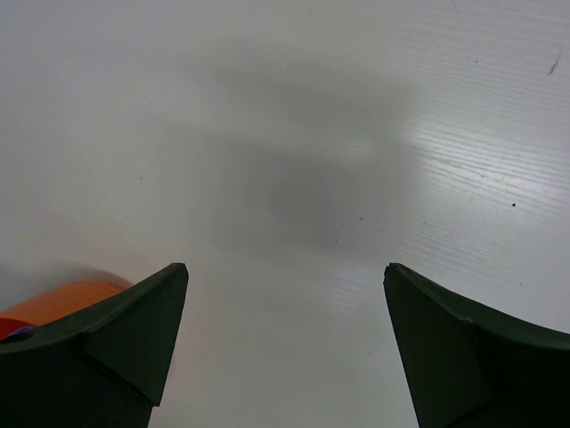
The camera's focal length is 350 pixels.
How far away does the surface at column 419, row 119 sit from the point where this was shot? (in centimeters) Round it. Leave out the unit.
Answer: 25
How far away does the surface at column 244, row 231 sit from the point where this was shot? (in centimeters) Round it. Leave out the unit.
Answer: 30
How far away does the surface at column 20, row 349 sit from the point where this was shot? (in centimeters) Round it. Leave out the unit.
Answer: 6
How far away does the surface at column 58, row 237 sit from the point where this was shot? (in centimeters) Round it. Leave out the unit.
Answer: 35
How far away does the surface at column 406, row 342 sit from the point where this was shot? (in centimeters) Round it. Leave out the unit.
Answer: 12
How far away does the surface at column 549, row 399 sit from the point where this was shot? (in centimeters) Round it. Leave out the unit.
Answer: 6
